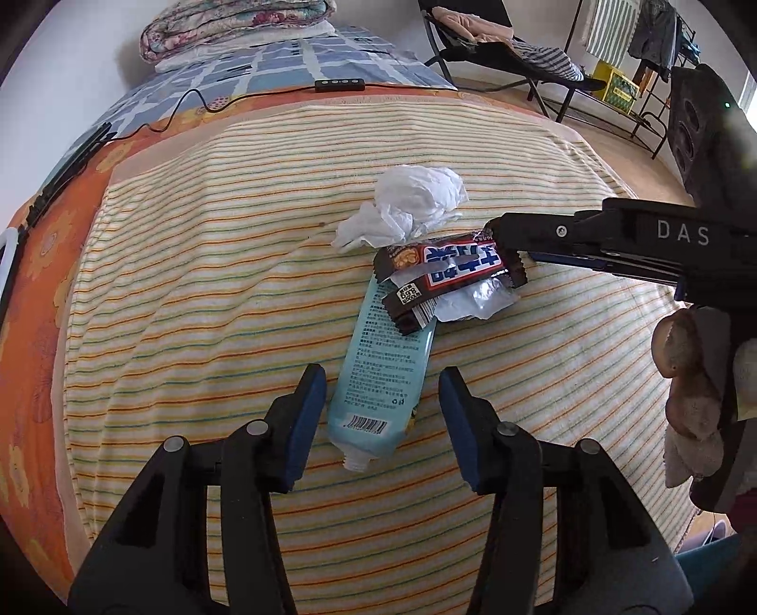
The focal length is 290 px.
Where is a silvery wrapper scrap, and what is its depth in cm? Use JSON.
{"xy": [482, 303], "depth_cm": 13.7}
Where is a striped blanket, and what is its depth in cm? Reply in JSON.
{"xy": [189, 294], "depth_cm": 13.4}
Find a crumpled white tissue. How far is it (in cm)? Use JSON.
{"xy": [411, 203], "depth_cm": 14.7}
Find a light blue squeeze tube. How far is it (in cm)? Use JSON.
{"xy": [383, 373], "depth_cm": 11.5}
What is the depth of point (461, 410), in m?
0.09
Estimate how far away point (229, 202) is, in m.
0.17
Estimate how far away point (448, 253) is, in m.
0.14
